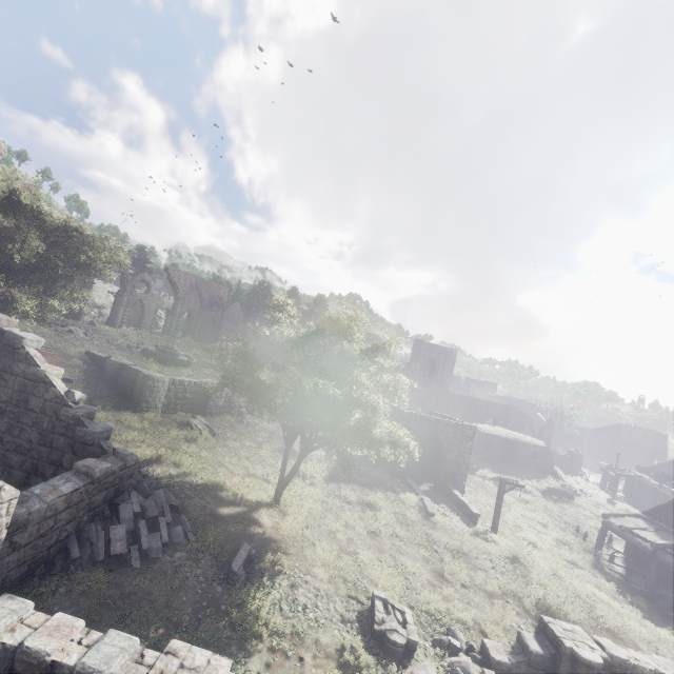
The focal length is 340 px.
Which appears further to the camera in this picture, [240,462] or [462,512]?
[462,512]

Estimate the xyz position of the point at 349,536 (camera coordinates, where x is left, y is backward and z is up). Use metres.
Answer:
(-0.56, -15.45, -9.15)

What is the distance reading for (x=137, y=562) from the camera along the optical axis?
9.95 metres

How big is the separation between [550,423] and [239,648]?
49.8 meters

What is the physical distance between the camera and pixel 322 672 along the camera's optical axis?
28.2ft

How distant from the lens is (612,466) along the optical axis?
141ft

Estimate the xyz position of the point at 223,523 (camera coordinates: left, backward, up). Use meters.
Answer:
(4.31, -12.84, -7.12)

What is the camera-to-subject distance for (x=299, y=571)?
1174cm

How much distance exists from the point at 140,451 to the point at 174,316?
1446 inches

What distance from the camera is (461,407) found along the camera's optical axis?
46.5 meters

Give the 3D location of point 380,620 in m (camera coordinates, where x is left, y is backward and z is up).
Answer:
(-1.33, -10.24, -8.63)

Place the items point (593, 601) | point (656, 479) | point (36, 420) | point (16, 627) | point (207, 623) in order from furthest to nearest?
1. point (656, 479)
2. point (593, 601)
3. point (36, 420)
4. point (207, 623)
5. point (16, 627)

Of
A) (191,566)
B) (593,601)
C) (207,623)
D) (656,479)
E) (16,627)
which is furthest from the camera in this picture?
(656,479)

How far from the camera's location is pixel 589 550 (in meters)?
23.6

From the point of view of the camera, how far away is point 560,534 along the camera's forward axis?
24125mm

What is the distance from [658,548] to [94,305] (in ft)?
216

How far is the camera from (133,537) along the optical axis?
416 inches

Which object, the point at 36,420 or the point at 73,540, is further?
the point at 36,420

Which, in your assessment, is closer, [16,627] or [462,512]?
[16,627]

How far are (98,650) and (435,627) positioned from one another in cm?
1014

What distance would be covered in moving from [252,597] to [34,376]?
10095mm

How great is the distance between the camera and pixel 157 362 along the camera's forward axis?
106ft

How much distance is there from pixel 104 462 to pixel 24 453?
334cm
